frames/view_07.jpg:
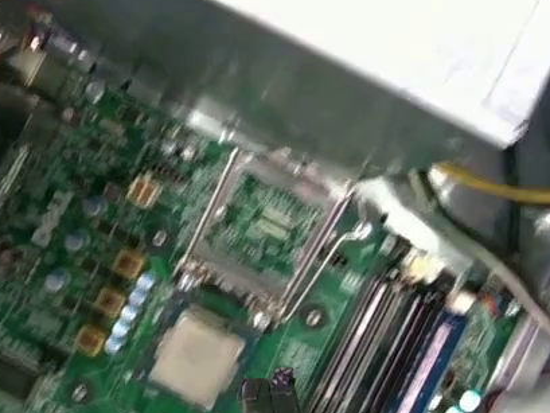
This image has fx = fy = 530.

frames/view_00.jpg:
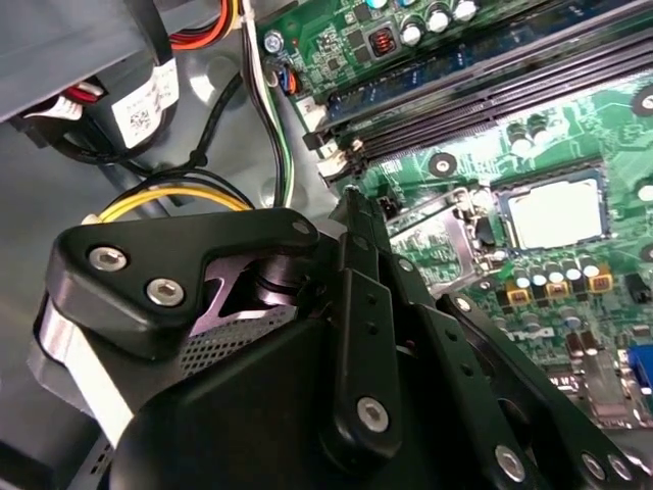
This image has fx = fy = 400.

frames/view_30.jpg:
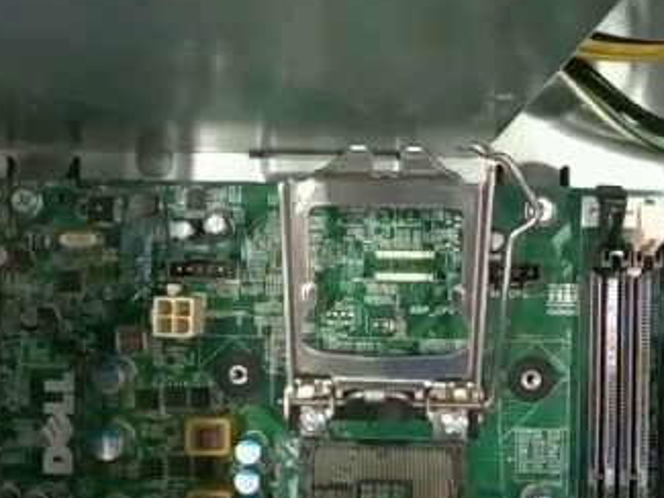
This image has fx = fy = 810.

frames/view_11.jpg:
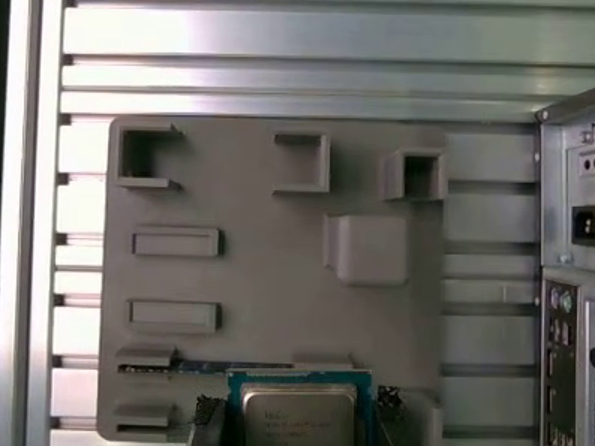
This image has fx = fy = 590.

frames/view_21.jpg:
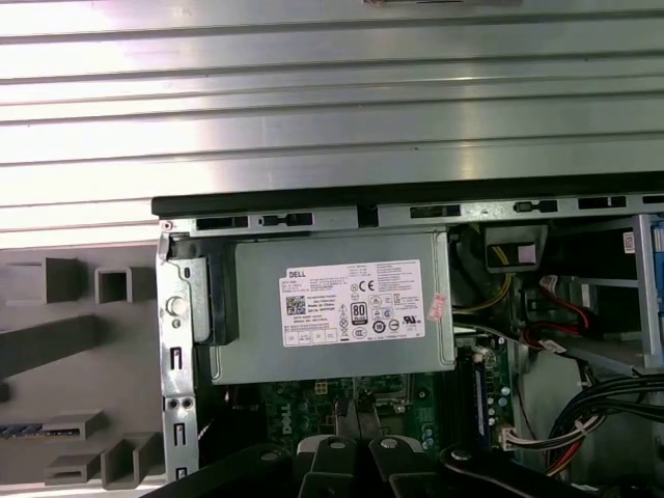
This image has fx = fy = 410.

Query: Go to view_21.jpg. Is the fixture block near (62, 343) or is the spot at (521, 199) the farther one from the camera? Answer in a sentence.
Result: I think the fixture block near (62, 343).
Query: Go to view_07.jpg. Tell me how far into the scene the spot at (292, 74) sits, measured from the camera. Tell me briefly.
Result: Looks like 11.4 cm.
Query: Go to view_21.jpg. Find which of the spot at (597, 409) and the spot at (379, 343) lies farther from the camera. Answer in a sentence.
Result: That would be the spot at (597, 409).
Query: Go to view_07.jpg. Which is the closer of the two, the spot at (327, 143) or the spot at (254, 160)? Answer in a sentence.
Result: The spot at (327, 143) is closer.
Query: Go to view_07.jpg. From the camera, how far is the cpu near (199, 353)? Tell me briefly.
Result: Maybe 22.6 cm.
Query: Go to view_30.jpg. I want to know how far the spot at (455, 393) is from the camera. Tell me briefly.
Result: Roughly 20.2 cm.
